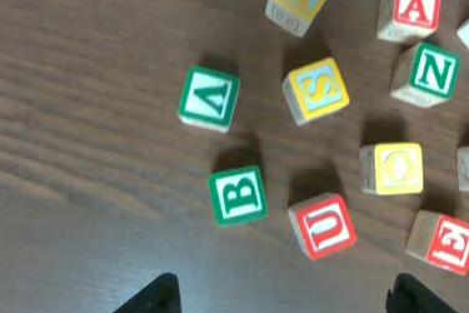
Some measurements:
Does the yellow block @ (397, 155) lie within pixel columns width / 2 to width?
Yes.
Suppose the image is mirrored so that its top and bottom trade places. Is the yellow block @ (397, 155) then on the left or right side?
Right.
